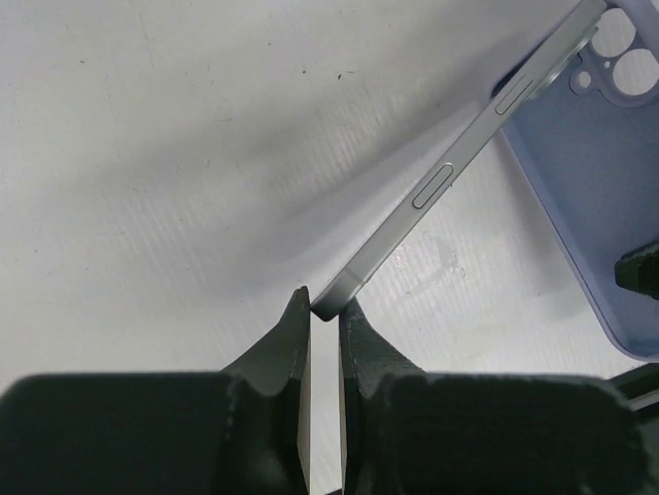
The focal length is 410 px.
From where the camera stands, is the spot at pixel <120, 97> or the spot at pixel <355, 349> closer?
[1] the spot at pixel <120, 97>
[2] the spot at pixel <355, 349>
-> 2
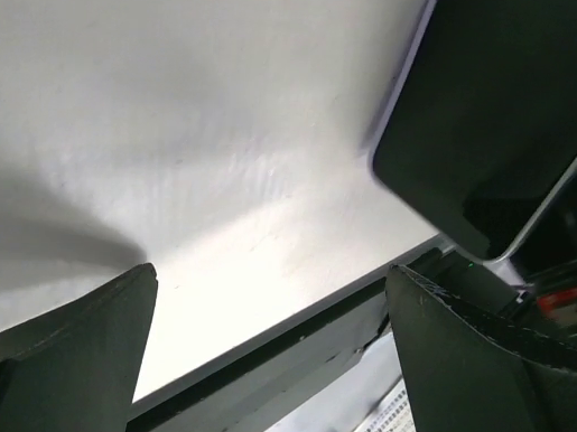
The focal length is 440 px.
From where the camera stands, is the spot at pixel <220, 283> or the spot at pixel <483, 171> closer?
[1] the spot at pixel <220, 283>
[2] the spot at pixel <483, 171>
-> 2
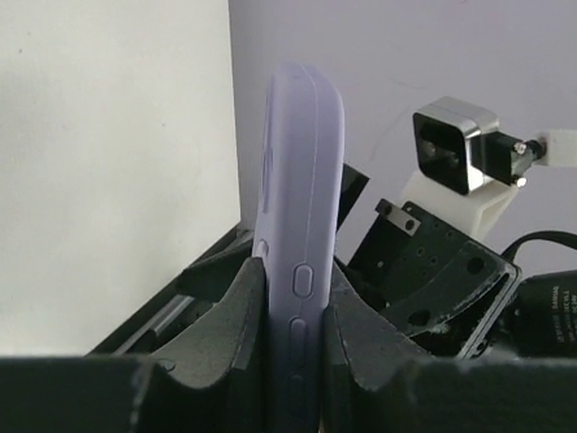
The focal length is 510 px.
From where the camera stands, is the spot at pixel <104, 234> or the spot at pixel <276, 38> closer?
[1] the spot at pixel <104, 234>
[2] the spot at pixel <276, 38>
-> 1
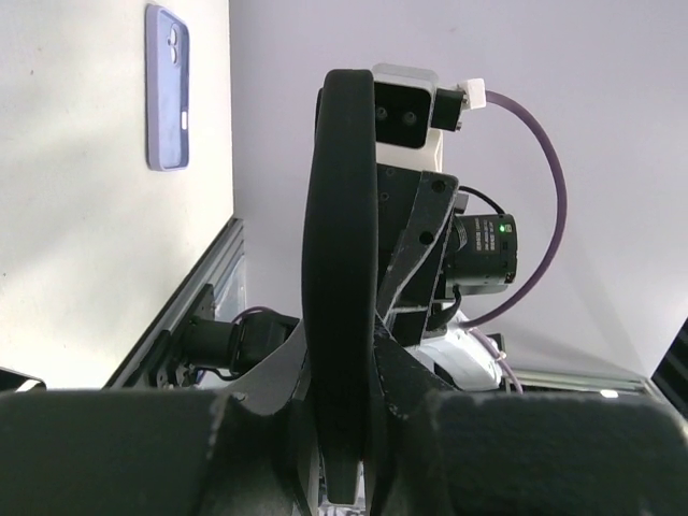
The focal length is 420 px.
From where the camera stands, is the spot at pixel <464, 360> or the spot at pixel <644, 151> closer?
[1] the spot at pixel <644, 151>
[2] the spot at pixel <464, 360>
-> 2
